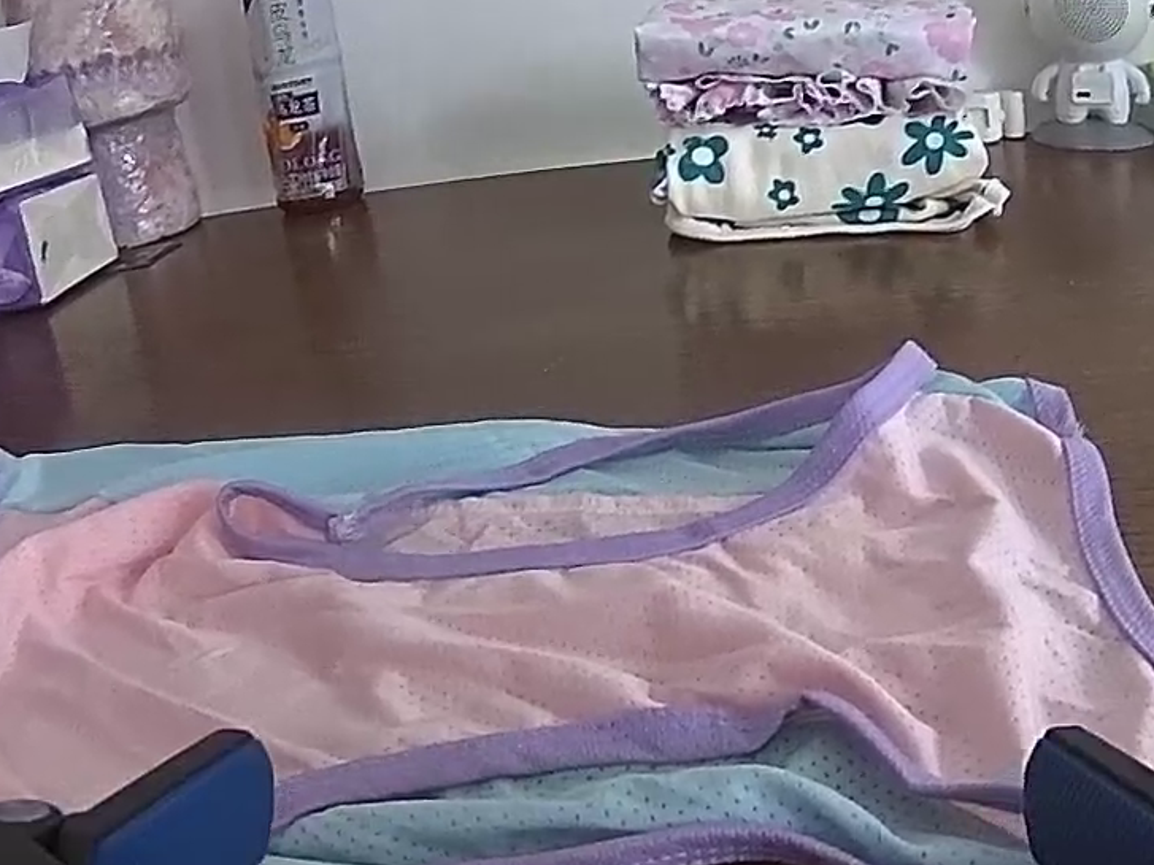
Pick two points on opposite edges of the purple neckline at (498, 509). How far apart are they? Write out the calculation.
Actual size ≈ 17.3 cm
Edge pixels: (259, 559), (875, 432)
Apparent size = √((875 - 259)² + (559 - 432)²) = 629 px
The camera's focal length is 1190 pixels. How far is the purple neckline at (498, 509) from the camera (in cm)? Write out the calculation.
Depth = focal length × actual size / apparent size = 1190 × 17.3 / 629 = 32.7 cm
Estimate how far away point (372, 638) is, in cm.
27.4
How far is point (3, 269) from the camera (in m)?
0.646
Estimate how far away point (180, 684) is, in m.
0.271
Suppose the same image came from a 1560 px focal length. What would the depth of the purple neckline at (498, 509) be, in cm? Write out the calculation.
Depth = focal length × actual size / apparent size = 1560 × 17.3 / 629 = 42.9 cm
